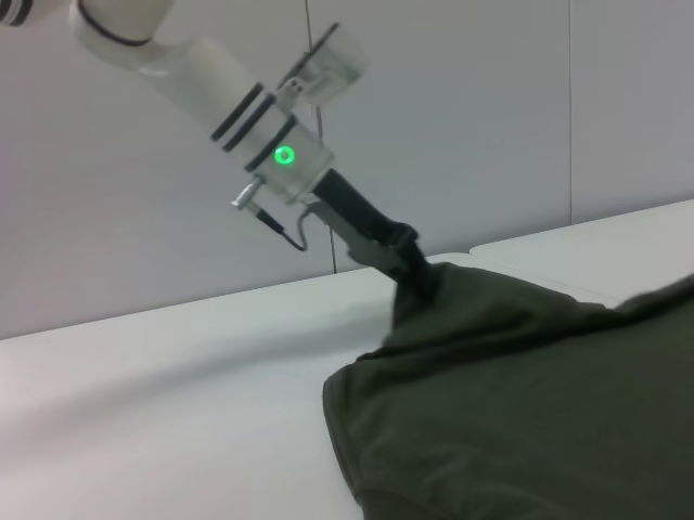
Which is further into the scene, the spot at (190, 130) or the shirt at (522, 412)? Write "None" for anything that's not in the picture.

the spot at (190, 130)

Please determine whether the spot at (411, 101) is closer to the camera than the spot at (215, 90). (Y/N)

N

